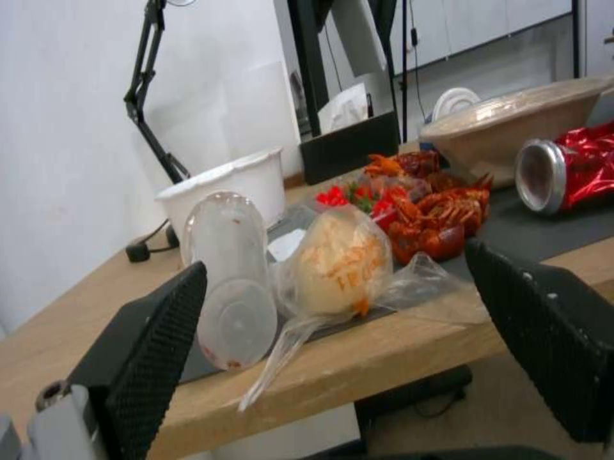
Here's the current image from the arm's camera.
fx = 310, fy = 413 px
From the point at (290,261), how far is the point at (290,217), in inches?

10.0 in

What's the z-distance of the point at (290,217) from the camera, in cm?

49.5 cm

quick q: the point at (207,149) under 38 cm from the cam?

no

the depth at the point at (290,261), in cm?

24.4 cm

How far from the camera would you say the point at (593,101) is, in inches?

12.0 in

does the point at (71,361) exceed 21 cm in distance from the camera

yes

